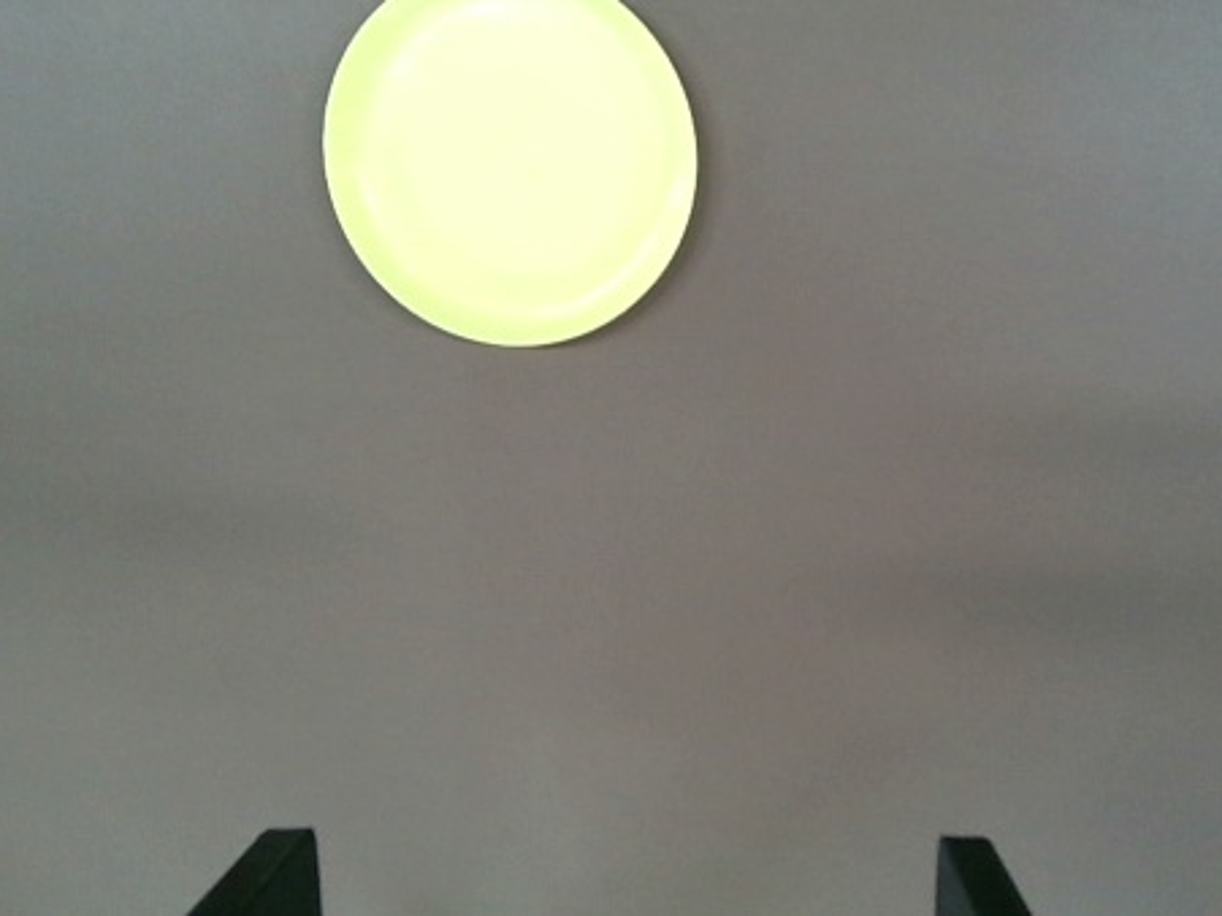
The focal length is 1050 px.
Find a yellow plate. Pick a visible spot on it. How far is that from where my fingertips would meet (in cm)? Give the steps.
Where the fingertips would meet: pixel (639, 863), depth ~ 16.4 cm
Yellow plate: pixel (510, 153), depth ~ 53.6 cm
Forward = object depth - fingertip depth = 53.6 - 16.4 = 37.2 cm
Right of the fingertips ~ -9.1 cm
Down from the fingertips ~ -22.8 cm
Total distance = sqrt(forward**2 + right**2 + down**2) = sqrt(37.2**2 + (-9.1)**2 + (-22.8)**2) = 44.6 cm
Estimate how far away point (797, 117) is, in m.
0.534
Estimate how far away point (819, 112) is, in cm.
53.3
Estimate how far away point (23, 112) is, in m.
0.531
